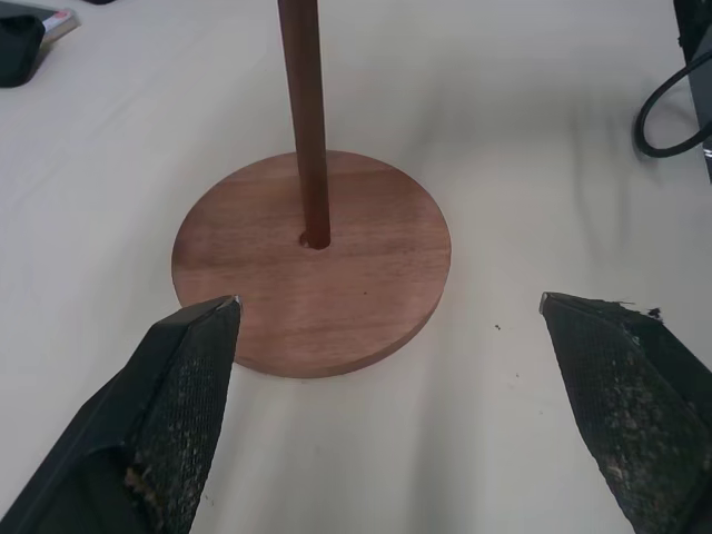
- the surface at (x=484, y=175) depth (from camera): 27.2 centimeters
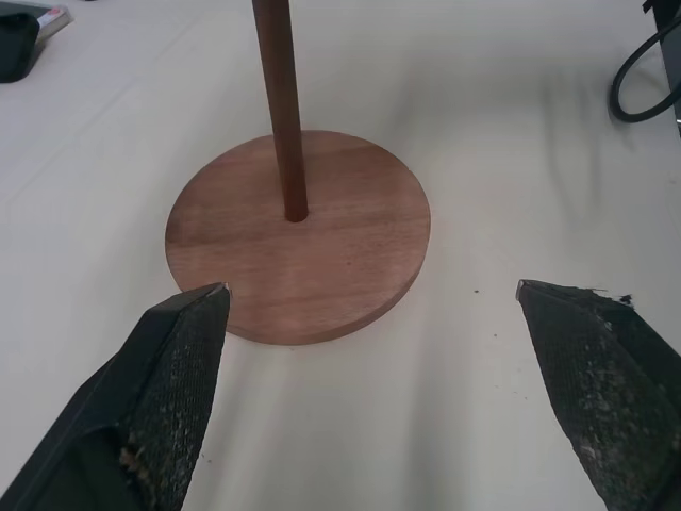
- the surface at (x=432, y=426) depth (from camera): 17.3 centimeters
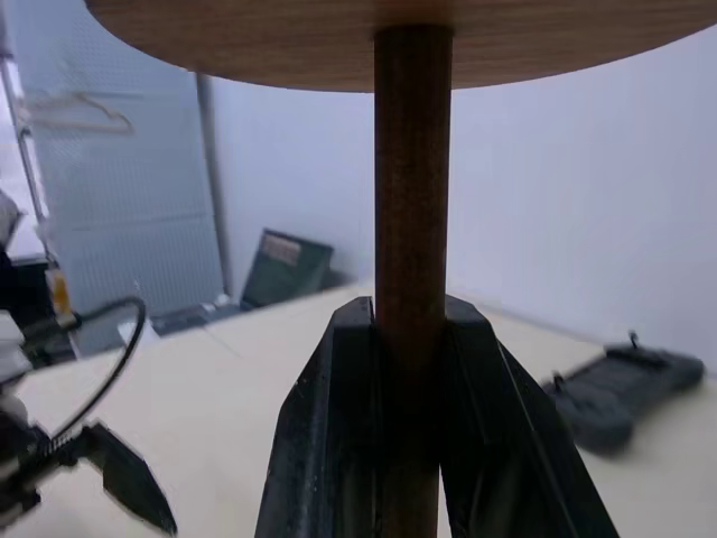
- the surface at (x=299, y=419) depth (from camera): 6.2 centimeters
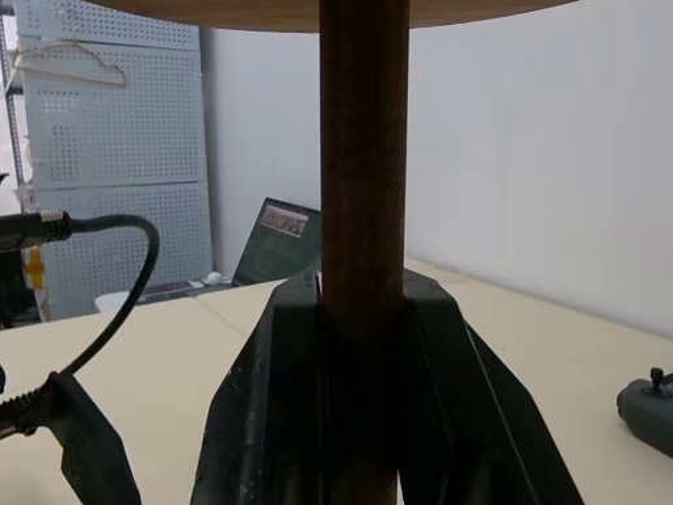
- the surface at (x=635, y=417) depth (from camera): 39.8 centimeters
